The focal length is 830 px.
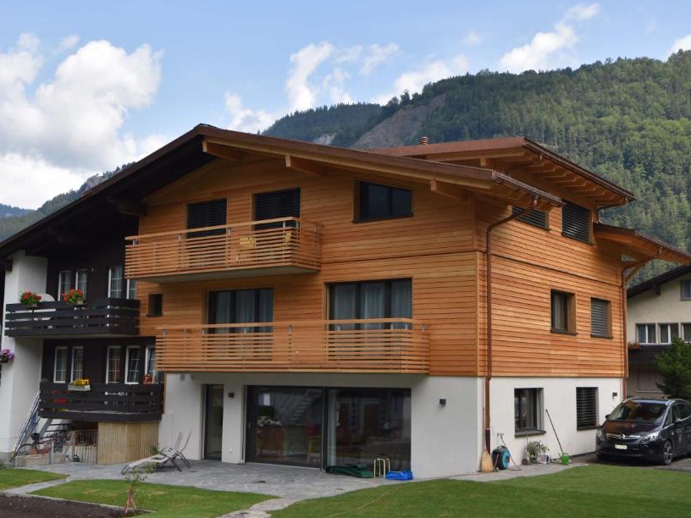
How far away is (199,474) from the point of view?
70.7 ft

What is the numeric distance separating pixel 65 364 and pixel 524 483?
1764 centimetres

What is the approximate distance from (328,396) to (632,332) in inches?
1111

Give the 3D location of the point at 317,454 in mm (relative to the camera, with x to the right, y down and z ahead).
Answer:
(-731, 5193, 22134)

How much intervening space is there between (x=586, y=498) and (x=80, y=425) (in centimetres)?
1765

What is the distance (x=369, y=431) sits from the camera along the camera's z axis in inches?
835

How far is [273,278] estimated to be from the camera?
23267mm

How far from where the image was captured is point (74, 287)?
29.1m

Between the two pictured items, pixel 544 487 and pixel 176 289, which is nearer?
pixel 544 487

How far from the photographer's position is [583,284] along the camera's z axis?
25412 millimetres

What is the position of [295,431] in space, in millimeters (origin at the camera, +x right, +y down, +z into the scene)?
(-1349, 4698, 22706)

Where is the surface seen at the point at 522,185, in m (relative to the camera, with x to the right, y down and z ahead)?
(3.95, -1.64, 18.54)

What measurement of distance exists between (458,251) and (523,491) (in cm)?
606

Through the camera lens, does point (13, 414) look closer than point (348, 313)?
No

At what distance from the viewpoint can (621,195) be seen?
25739 millimetres

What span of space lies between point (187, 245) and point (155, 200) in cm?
352

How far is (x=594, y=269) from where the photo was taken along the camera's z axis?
26.3 meters

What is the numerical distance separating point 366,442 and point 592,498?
22.8 feet

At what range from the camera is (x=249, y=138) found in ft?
75.0

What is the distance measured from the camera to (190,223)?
25826mm

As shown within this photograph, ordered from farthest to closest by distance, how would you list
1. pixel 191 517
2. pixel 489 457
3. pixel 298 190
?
pixel 298 190
pixel 489 457
pixel 191 517

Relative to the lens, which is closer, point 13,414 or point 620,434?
point 620,434

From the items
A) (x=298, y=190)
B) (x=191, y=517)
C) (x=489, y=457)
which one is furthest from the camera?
(x=298, y=190)
